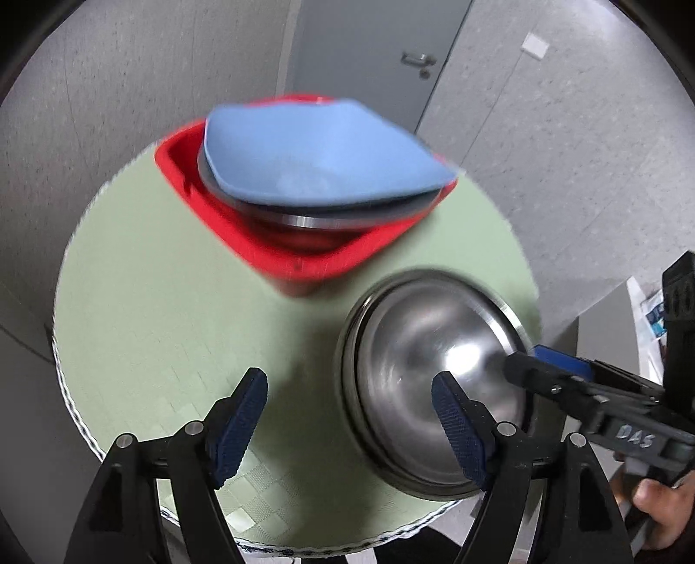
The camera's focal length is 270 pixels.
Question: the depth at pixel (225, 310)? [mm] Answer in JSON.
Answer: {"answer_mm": 242}

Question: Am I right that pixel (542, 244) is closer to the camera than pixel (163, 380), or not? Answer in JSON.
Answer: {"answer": false}

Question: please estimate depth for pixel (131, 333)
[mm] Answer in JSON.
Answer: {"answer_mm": 203}

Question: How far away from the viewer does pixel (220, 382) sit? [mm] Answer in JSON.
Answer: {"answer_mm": 208}

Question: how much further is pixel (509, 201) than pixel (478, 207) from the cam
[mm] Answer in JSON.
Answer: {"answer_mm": 394}

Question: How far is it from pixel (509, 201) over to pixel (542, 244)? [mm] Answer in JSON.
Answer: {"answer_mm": 213}

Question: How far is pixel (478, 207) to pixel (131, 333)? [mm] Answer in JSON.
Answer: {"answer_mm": 545}

